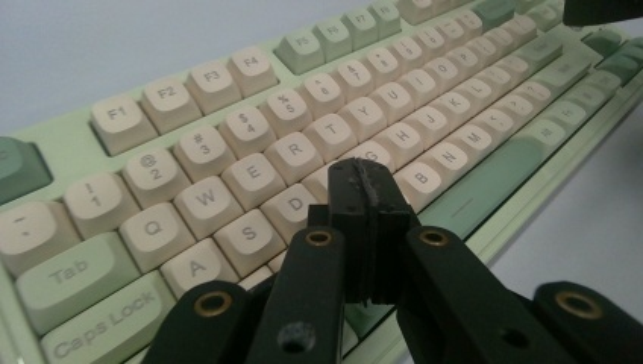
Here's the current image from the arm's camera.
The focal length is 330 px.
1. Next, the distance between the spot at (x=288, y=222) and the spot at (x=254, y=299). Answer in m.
0.050 metres.
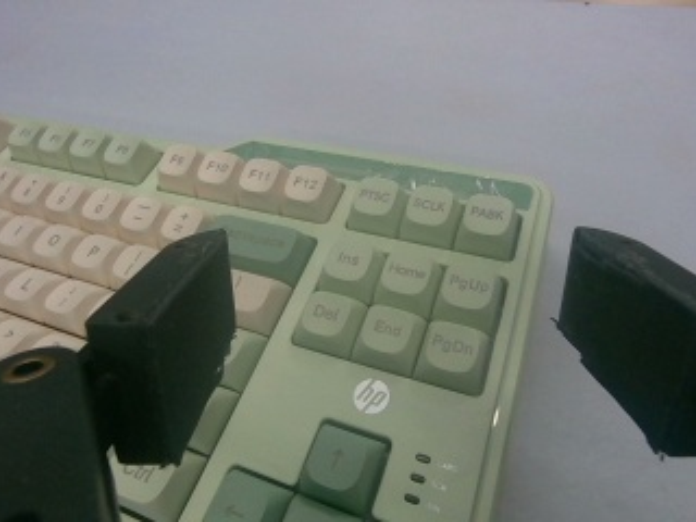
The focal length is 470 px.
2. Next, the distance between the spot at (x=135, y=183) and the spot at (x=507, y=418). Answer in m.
0.166 metres.
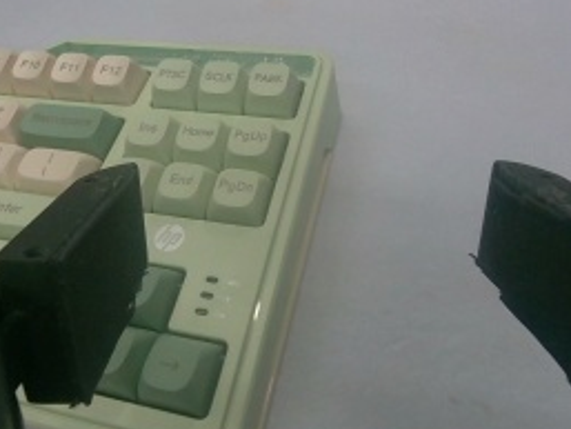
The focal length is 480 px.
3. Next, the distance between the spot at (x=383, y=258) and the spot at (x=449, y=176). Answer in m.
0.047 metres.
